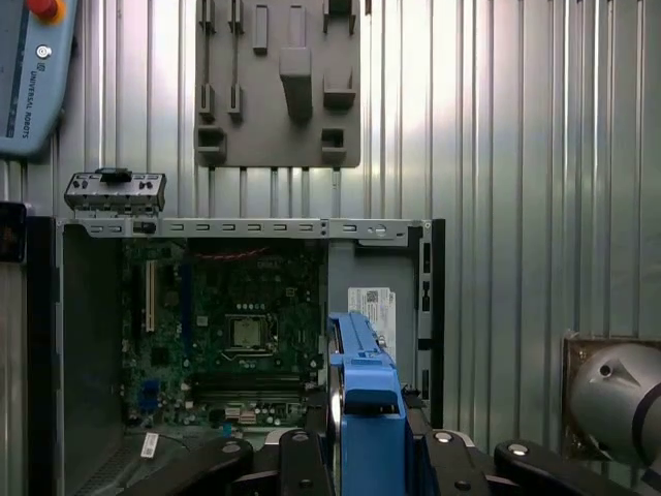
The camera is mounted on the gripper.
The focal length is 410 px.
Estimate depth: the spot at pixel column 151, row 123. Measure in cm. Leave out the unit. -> 51.8
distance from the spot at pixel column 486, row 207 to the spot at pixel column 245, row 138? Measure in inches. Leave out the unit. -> 12.7
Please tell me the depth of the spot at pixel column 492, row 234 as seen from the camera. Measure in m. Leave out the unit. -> 0.527
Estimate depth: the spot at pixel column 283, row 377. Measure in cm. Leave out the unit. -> 50.8
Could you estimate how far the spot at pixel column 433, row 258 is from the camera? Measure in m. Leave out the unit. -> 0.356
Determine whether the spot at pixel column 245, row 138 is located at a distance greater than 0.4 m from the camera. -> Yes
